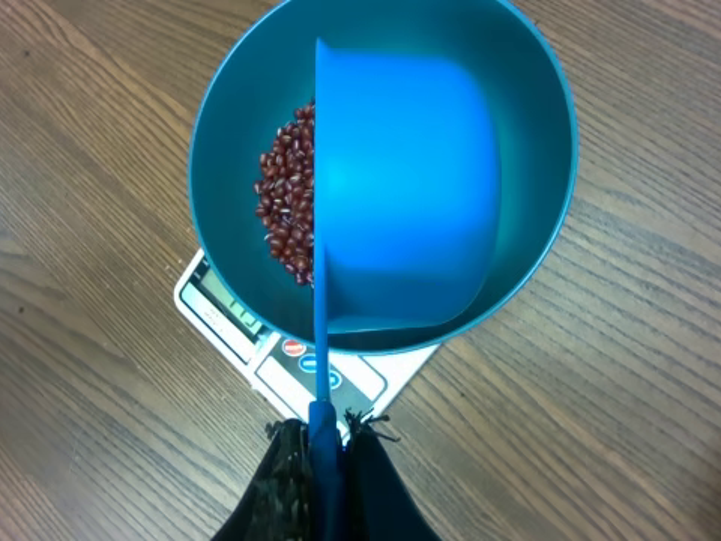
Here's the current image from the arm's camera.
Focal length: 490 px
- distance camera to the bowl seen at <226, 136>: 24 centimeters
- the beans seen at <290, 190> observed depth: 26 centimeters
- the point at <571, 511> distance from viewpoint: 27 centimeters
